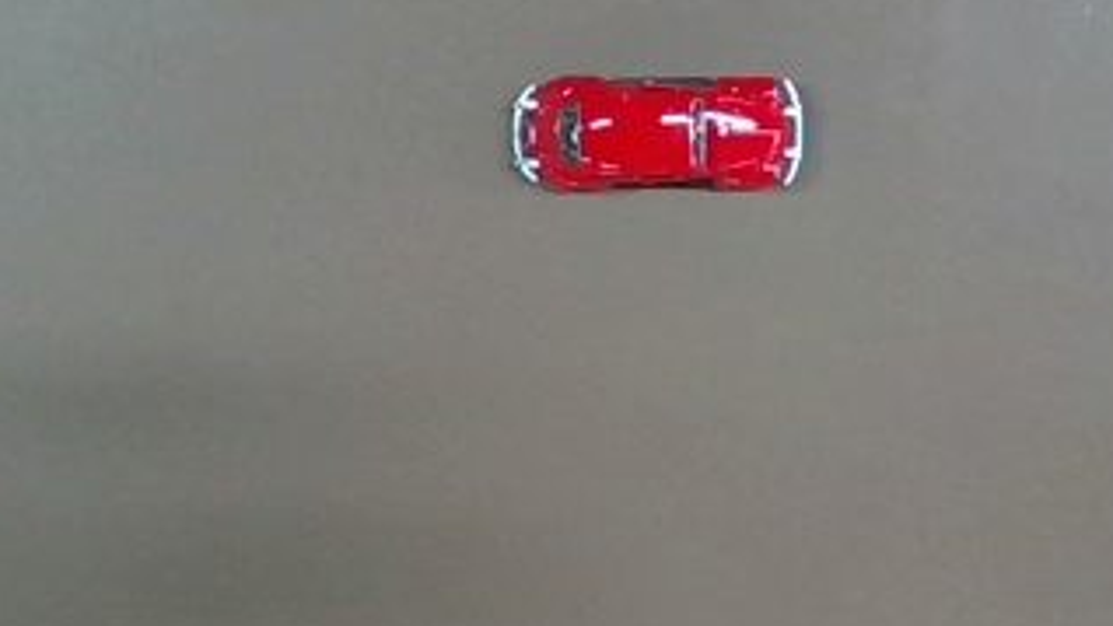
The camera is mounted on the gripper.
Prompt: Work out how far the glossy red toy is from the camera's viewpoint.
Response: ~541 millimetres.

Prompt: What's the actual width across the glossy red toy?
Response: ~43 millimetres.

Prompt: How long is the glossy red toy in actual size?
Response: ~119 millimetres.

